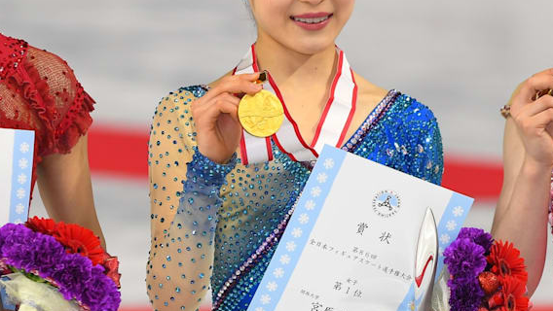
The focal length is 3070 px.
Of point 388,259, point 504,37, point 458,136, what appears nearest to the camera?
point 388,259

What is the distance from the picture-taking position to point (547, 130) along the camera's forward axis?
13.1 feet

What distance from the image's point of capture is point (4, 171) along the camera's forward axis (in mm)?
3852

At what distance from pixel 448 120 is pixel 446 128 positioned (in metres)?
0.45

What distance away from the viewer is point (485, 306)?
138 inches

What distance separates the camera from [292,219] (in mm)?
3854

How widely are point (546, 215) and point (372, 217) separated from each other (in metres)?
0.34

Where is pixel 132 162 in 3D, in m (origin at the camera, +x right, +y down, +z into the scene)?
(-0.54, 0.03, 11.60)

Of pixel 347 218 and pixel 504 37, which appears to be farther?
pixel 504 37

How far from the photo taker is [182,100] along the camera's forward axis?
13.3 ft

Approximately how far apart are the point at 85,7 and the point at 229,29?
5.58ft

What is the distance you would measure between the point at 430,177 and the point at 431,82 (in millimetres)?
11343

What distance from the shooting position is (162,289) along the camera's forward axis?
3964mm

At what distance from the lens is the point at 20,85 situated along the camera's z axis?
161 inches

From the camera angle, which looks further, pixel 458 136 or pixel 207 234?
pixel 458 136

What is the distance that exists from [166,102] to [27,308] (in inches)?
19.5

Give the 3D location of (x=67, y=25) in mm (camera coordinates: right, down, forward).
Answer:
(-1247, -776, 18345)

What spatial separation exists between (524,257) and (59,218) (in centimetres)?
64

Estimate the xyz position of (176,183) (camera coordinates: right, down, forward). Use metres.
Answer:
(-0.13, 0.04, 3.99)

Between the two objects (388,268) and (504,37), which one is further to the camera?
(504,37)

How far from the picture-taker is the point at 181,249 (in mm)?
3945

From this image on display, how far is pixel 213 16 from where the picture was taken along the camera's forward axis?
63.8ft

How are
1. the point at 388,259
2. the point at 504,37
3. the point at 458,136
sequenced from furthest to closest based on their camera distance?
the point at 504,37, the point at 458,136, the point at 388,259
